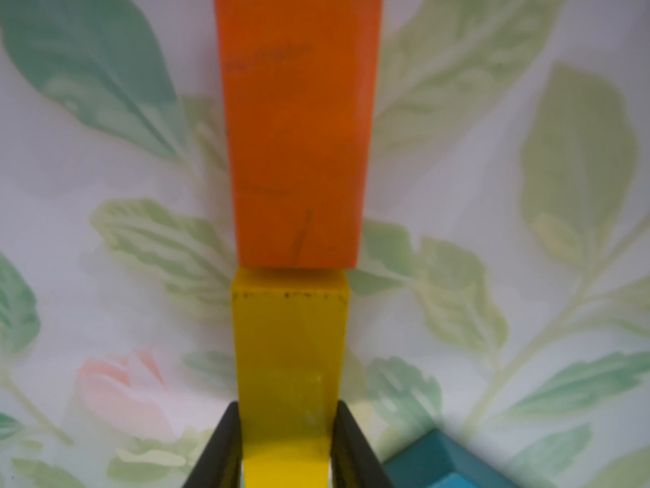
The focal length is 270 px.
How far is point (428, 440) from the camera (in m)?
0.10
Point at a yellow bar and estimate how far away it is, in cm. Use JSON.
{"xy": [289, 371], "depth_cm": 7.5}
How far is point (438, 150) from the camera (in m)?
0.07
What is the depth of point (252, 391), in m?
0.08
